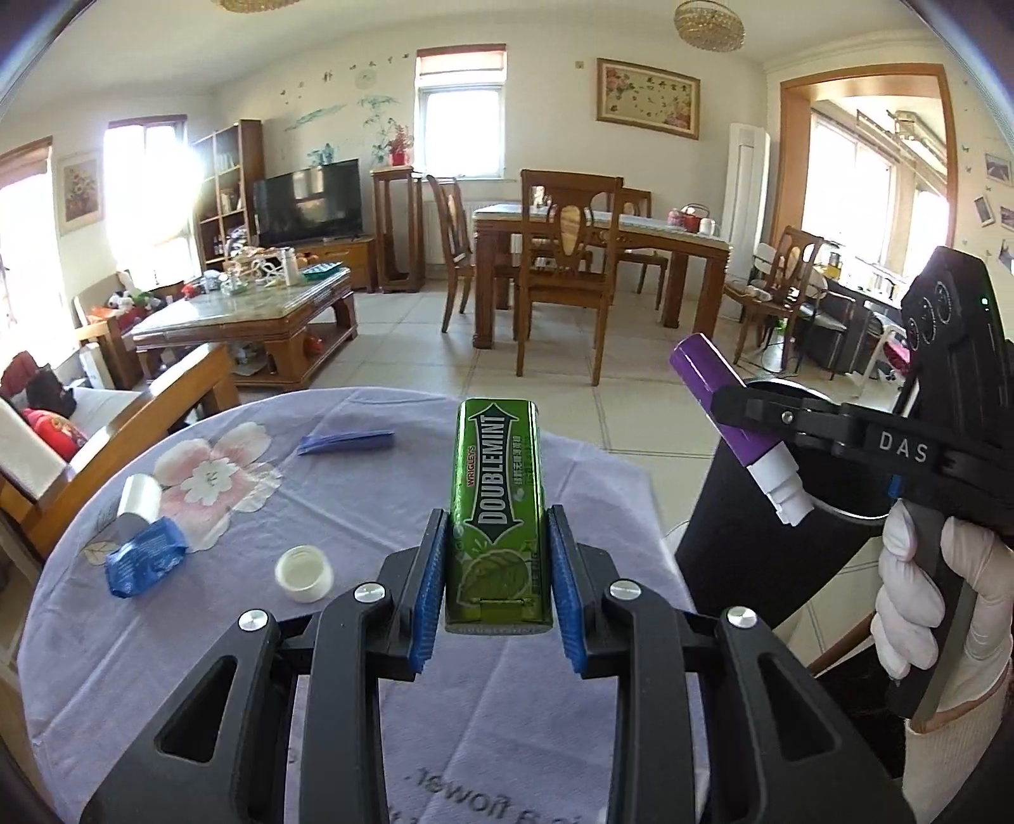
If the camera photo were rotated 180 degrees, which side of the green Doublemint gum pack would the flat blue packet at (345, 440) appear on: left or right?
right

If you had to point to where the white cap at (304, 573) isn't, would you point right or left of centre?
right

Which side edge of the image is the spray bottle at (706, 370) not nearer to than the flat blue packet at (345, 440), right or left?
left

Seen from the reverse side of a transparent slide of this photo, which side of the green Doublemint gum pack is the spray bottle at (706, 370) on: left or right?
left

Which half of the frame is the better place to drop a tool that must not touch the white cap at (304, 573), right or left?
right

